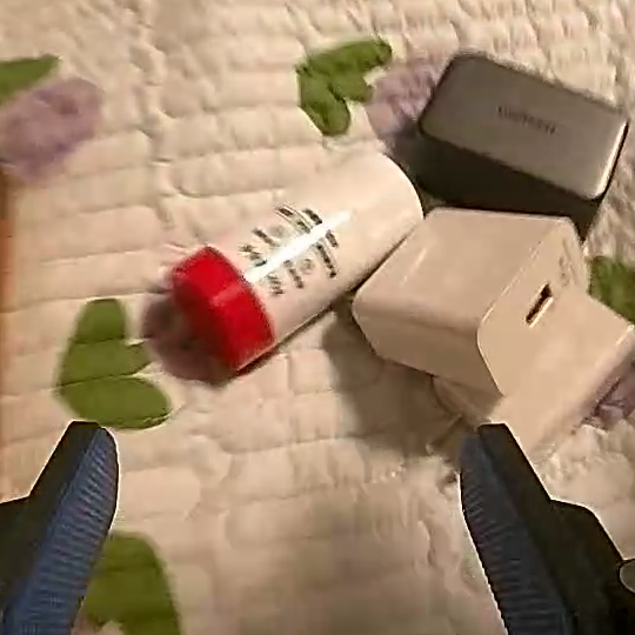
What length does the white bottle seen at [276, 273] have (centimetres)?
8.0 cm

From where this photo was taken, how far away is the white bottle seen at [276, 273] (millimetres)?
203 mm

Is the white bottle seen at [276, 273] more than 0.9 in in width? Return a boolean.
true

